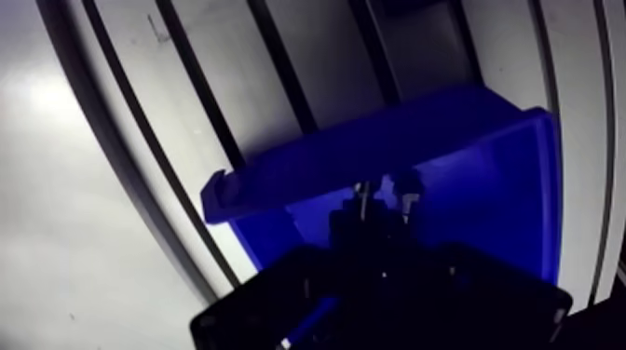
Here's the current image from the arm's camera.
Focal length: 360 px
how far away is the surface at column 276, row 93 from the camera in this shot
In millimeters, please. 196 millimeters.
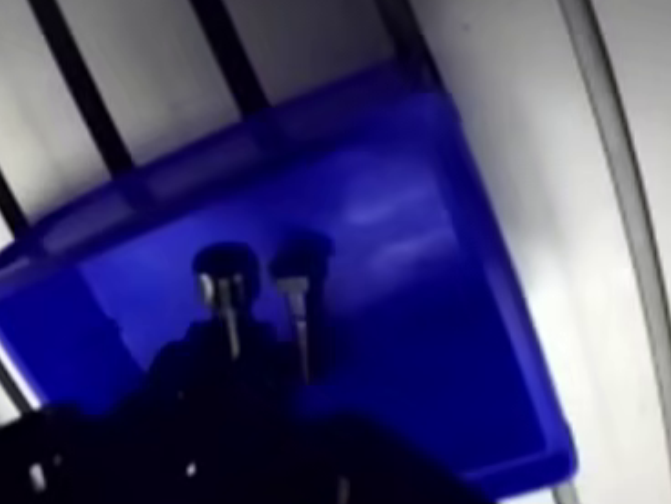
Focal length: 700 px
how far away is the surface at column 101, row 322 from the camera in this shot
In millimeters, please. 240 millimeters.
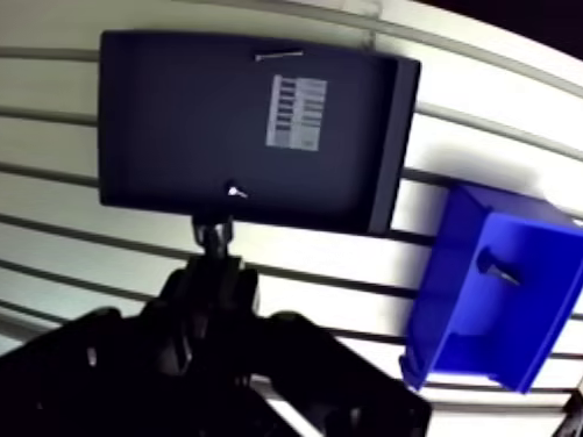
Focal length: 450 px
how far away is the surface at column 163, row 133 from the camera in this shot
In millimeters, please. 307 millimeters.
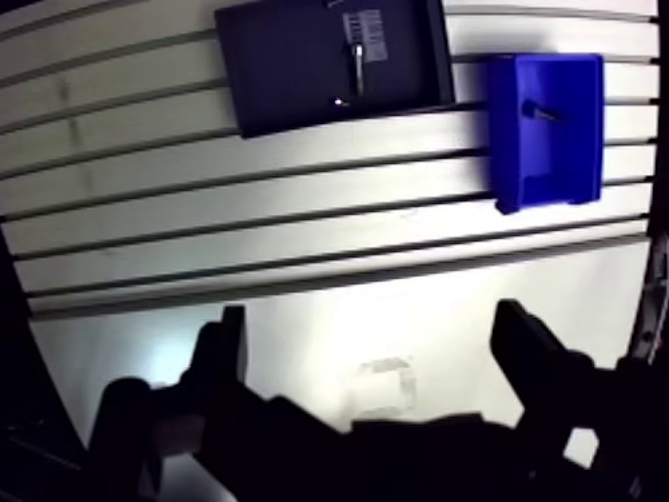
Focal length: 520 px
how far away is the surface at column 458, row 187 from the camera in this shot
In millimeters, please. 540 millimeters.
